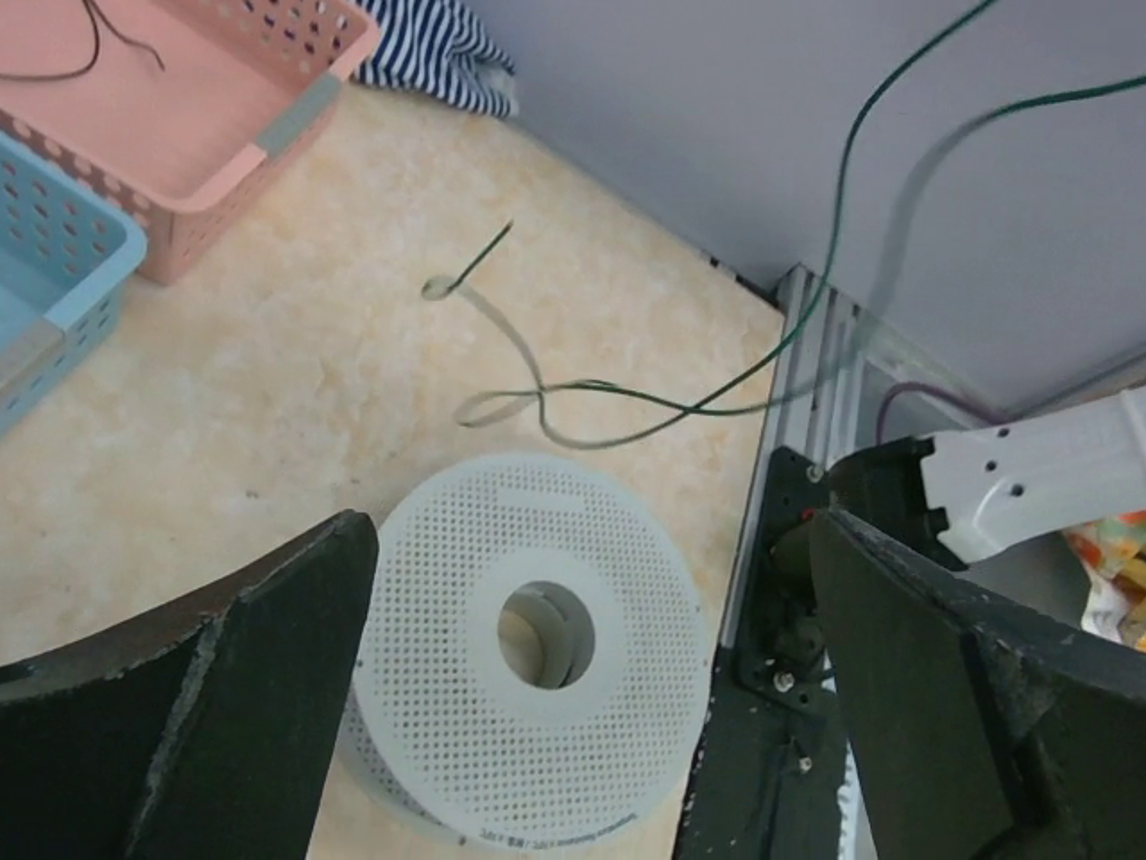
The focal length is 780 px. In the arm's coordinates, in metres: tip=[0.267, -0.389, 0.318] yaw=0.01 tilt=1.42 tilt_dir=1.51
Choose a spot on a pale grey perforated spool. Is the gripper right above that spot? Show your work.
Pale grey perforated spool: at (513, 762)
Where the gripper would land: (325, 745)
Offset right in the picture ≈ 0.076 m
Offset up in the picture ≈ -0.010 m
Picture right, in the arm's axes = (cos(yaw), sin(yaw)) = (cos(0.01), sin(0.01)) = (1.000, 0.010)
Picture up, in the arm's axes = (-sin(yaw), cos(yaw)) = (-0.010, 1.000)
Move = offset right × picture right + offset up × picture up = 0.076 × (1.000, 0.010) + (-0.010) × (-0.010, 1.000) = (0.076, -0.009) m
Goal = tip + move = (0.267, -0.389) + (0.076, -0.009) = (0.343, -0.398) m
Distance to move = √(0.076² + (-0.009)²) = 0.077 m
Lined up (within 0.02 m)? 0.077 ≥ 0.02, so no
